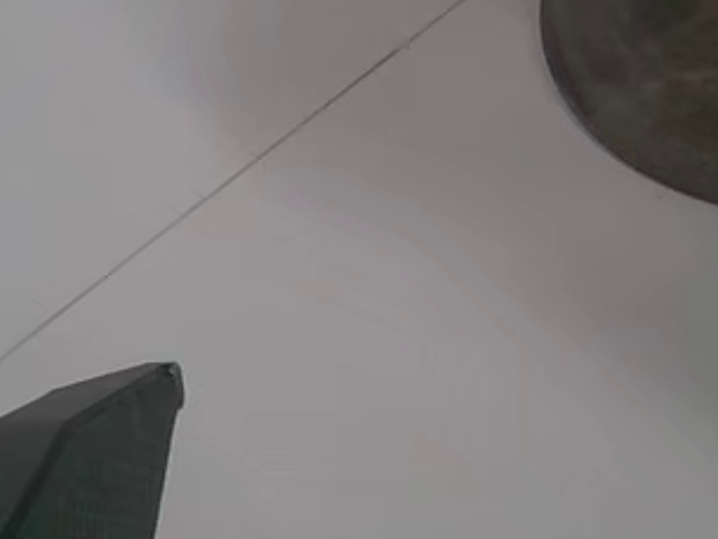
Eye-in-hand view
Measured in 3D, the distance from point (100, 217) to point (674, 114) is 6 inches.
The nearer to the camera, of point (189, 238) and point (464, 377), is point (464, 377).
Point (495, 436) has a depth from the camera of 8 inches.
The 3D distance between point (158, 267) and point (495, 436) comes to 4 inches.
